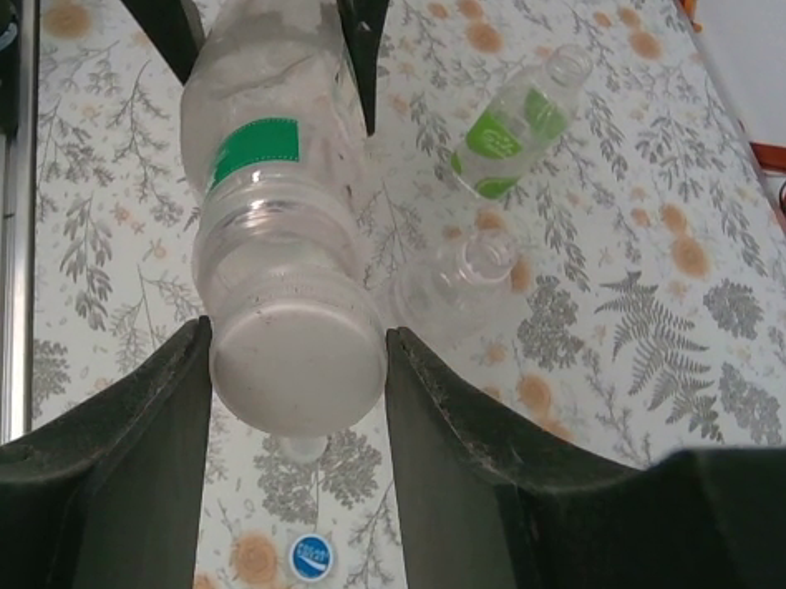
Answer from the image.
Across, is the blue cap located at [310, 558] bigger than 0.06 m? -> No.
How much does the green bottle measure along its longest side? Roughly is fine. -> 0.14 m.
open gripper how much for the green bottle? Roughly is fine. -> 0.06 m.
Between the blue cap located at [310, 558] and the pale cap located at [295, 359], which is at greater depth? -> The blue cap.
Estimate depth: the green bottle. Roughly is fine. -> 0.48 m.
